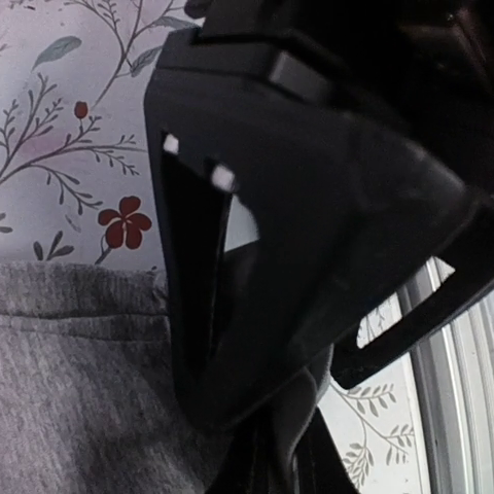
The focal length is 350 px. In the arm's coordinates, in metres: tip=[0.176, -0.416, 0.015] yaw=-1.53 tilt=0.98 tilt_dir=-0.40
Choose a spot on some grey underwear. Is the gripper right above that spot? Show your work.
Grey underwear: pixel (47, 391)
Going straight down, the gripper lands at: (254, 415)
Gap right in the picture: about -0.065 m
Gap up in the picture: about 0.004 m
Picture right, in the arm's axes = (cos(yaw), sin(yaw)) = (cos(-1.53), sin(-1.53)) = (0.041, -0.999)
Picture up, in the arm's axes = (-sin(yaw), cos(yaw)) = (0.999, 0.041)
Move = gap right * picture right + gap up * picture up = -0.065 * (0.041, -0.999) + 0.004 * (0.999, 0.041) = (0.001, 0.065) m
Goal = tip + move = (0.176, -0.416) + (0.001, 0.065) = (0.177, -0.351) m
Distance to move = sqrt(0.001^2 + 0.065^2) = 0.065 m
Lined up (within 0.02 m)? 0.065 >= 0.02, so no
